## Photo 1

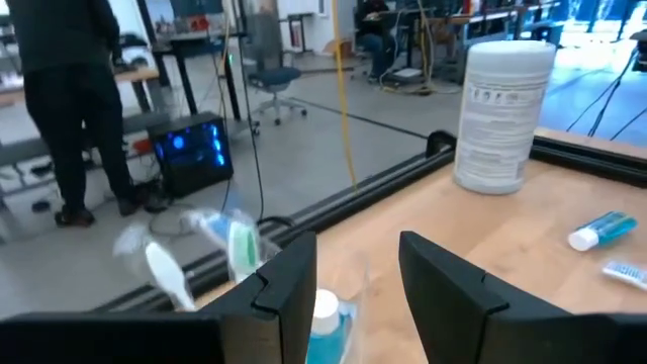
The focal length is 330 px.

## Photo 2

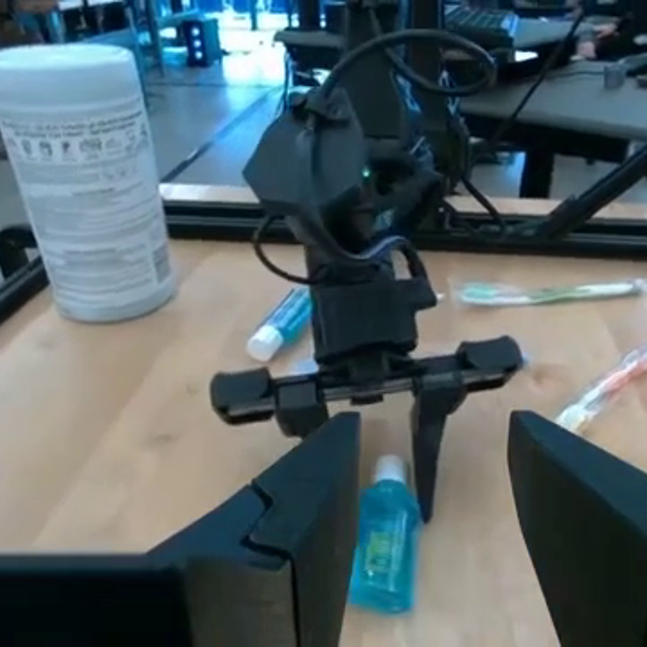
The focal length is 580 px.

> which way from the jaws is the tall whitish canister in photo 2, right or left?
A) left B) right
A
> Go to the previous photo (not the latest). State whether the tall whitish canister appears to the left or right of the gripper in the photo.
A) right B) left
A
